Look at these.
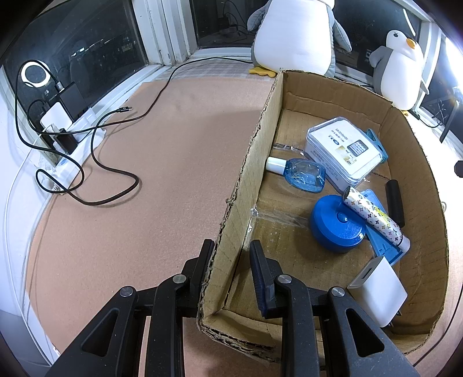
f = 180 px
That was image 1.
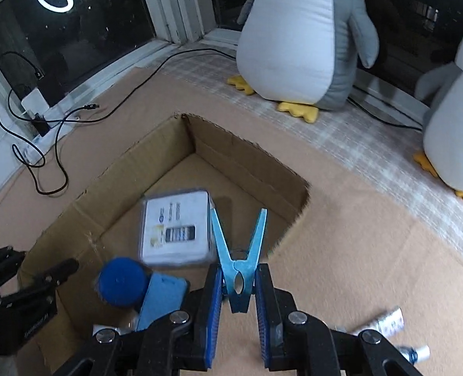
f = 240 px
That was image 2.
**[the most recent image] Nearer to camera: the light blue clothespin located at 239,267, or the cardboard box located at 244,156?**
the light blue clothespin

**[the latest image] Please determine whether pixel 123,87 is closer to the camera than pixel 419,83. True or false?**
false

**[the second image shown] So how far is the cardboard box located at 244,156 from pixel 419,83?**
24 centimetres

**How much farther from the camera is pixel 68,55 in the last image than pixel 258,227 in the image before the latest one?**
25 centimetres

